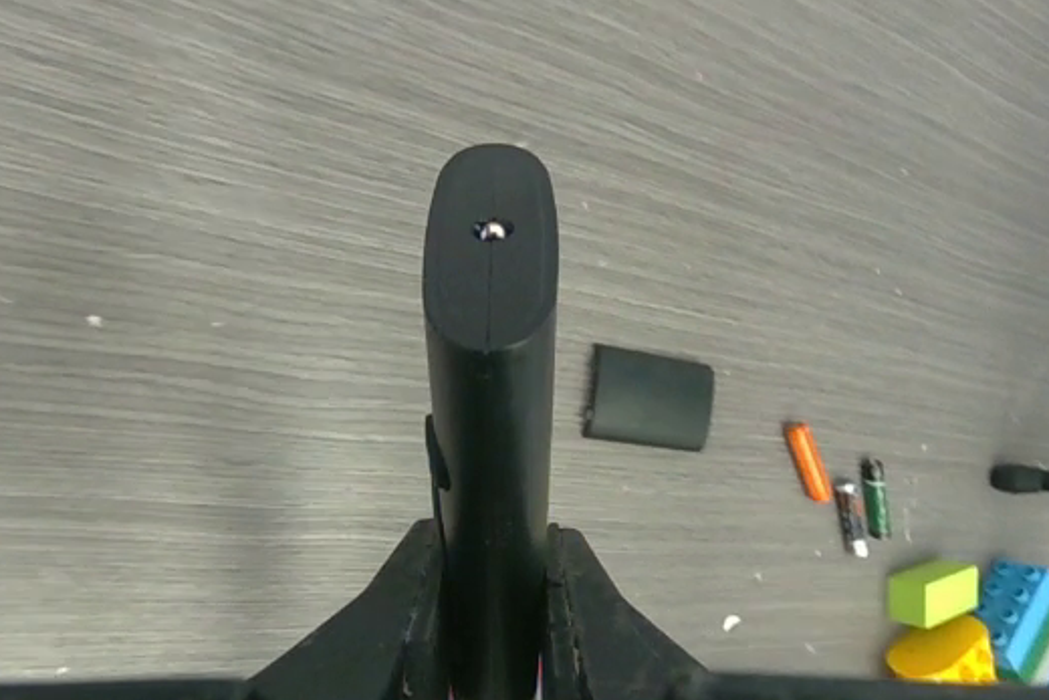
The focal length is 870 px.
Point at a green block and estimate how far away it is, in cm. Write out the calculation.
Location: (930, 592)
Endpoints: (934, 561), (934, 626)
Size in pixels = 626 - 561 = 65 px
Actual size ~ 3.7 cm
Distance from the camera = focal length * actual size / size in pixels = 870 * 3.7 / 65 = 49.5 cm
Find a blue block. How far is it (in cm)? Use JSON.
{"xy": [1019, 586], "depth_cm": 52.3}
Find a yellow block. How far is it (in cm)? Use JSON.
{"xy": [943, 656], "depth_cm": 47.0}
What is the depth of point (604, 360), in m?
0.36
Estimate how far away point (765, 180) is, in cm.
41.3
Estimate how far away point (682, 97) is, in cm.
38.2
